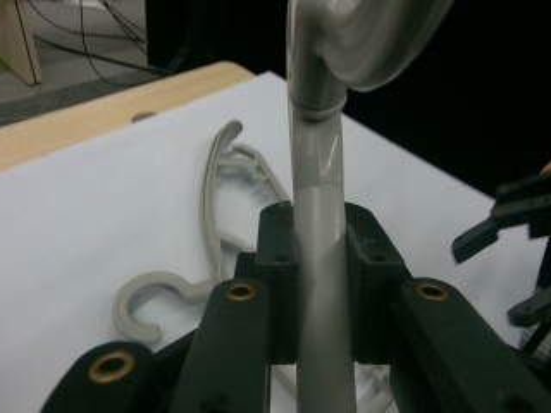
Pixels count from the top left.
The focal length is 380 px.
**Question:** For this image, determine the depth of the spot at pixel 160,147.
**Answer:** About 45.8 cm from the camera.

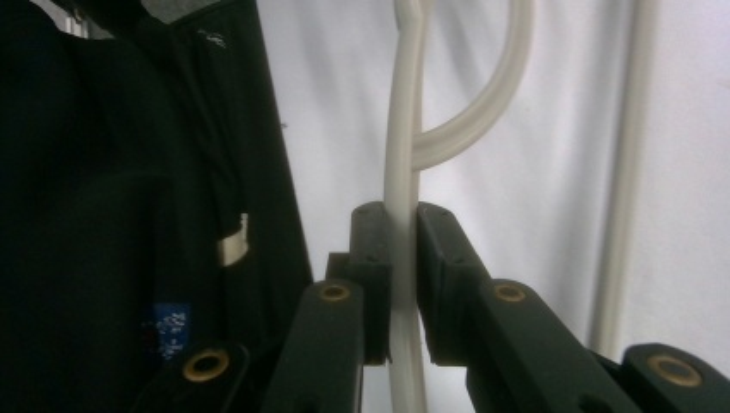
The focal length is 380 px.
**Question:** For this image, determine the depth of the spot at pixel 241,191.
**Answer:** About 27.2 cm from the camera.

